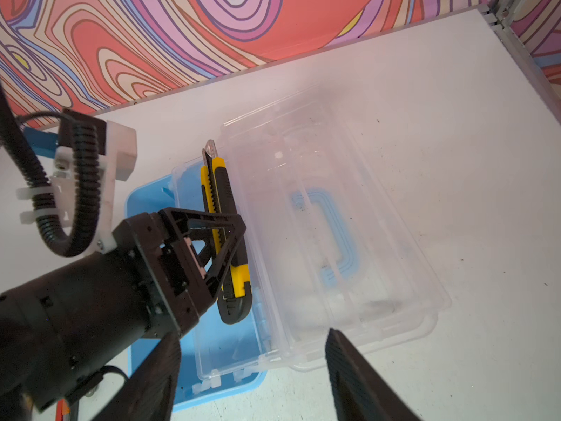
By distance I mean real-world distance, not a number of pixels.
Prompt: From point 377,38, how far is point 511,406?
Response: 528 millimetres

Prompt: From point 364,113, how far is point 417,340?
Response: 315 millimetres

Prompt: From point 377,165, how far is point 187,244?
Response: 317 millimetres

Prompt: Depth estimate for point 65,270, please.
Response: 111 millimetres

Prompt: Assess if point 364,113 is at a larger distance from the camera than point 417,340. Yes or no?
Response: Yes

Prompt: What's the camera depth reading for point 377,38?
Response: 474 millimetres

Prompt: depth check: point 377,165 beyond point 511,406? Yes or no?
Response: Yes

